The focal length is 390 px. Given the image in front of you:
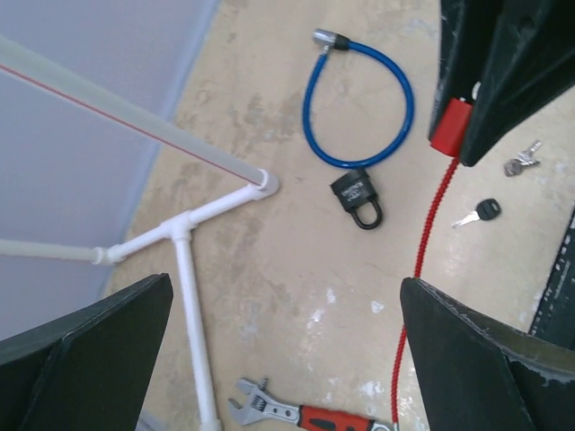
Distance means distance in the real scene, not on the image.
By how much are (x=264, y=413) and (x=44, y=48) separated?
2.114 feet

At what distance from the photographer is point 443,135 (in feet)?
0.72

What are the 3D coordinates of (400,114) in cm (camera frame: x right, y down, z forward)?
(16.8, -15.0, 56.8)

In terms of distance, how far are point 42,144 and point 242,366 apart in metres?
0.48

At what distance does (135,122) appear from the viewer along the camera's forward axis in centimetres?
39.3

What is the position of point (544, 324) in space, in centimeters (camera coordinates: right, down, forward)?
(30.1, 12.8, 43.3)

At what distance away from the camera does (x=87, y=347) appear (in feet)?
0.30

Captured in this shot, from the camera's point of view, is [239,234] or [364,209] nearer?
[364,209]

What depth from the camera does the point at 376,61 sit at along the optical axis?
60.4 cm

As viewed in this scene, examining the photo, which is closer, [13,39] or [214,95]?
[13,39]

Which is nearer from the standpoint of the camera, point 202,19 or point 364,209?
point 364,209

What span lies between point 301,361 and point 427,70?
0.47 meters

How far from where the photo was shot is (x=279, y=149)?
658 millimetres

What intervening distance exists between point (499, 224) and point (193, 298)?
0.48 m

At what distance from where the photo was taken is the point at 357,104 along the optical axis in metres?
0.60

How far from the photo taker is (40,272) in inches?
27.77

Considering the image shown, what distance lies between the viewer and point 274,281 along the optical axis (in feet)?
2.02

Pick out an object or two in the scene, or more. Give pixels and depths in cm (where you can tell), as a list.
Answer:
- red lock (450, 126): 21.8 cm
- black padlock (358, 197): 54.7 cm
- blue cable lock (358, 99)
